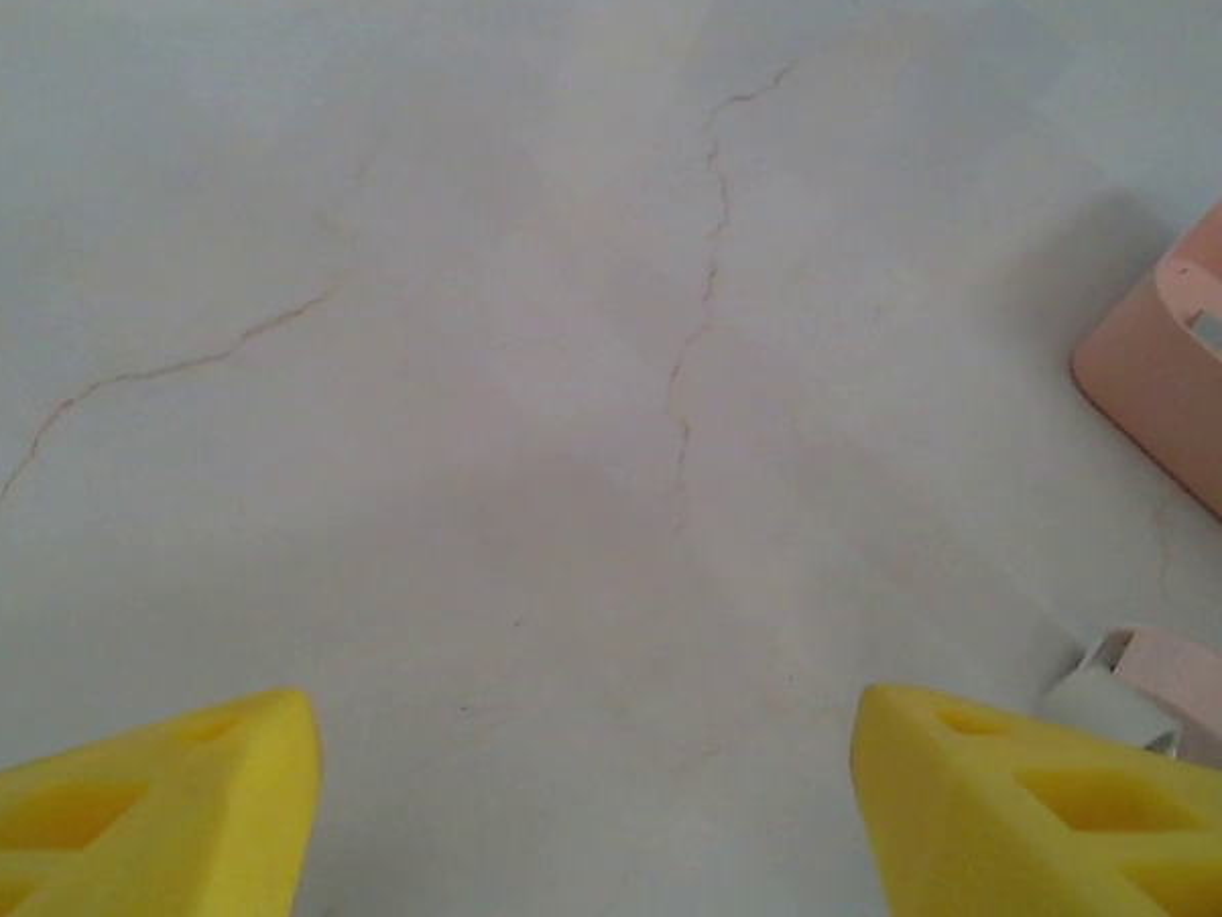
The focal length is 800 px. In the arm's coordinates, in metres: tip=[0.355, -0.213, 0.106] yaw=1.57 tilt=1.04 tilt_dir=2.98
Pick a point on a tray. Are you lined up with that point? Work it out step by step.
Tray: pixel (1166, 360)
Where the gripper would land if lowered vertically: (475, 822)
Gap right in the picture ≈ 0.207 m
Gap up in the picture ≈ 0.132 m
Picture right, in the arm's axes = (cos(yaw), sin(yaw)) = (cos(1.57), sin(1.57)) = (0.001, 1.000)
Picture up, in the arm's axes = (-sin(yaw), cos(yaw)) = (-1.000, 0.001)
Move = gap right × picture right + gap up × picture up = 0.207 × (0.001, 1.000) + 0.132 × (-1.000, 0.001) = (-0.132, 0.207) m
New position = tip + move = (0.355, -0.213) + (-0.132, 0.207) = (0.223, -0.006) m
Distance to move = √((-0.132)² + 0.207²) = 0.246 m
Lined up (within 0.02 m)? 0.246 ≥ 0.02, so no
